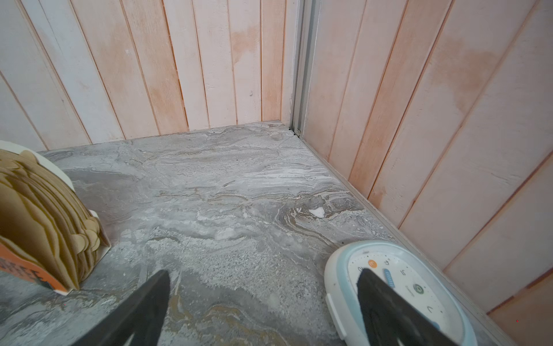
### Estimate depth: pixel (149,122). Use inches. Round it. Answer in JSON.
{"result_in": 17}

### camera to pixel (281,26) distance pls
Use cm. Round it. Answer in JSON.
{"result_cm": 43}

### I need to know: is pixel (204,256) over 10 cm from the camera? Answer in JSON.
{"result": true}

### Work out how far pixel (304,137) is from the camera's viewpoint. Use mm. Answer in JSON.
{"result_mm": 532}

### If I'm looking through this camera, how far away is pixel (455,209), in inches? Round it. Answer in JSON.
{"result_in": 9}

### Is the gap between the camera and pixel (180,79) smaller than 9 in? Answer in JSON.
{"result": false}

